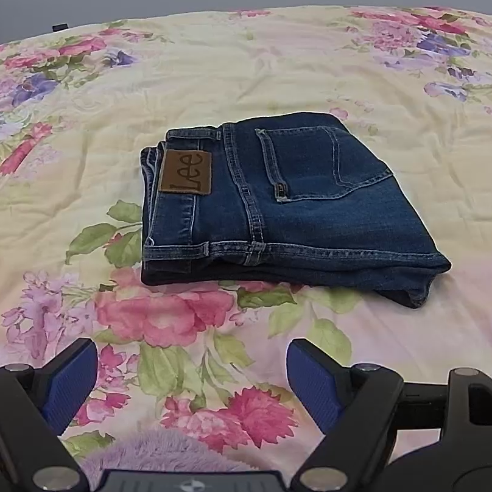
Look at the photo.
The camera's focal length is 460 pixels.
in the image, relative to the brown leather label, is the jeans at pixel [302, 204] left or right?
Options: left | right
right

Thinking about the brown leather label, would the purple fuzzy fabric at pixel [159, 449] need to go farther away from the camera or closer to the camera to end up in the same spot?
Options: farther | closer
farther

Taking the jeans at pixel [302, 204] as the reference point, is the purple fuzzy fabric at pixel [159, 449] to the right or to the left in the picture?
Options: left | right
left

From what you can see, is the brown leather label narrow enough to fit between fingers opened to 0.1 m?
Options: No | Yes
Yes

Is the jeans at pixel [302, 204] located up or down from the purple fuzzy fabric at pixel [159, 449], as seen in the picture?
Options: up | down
up

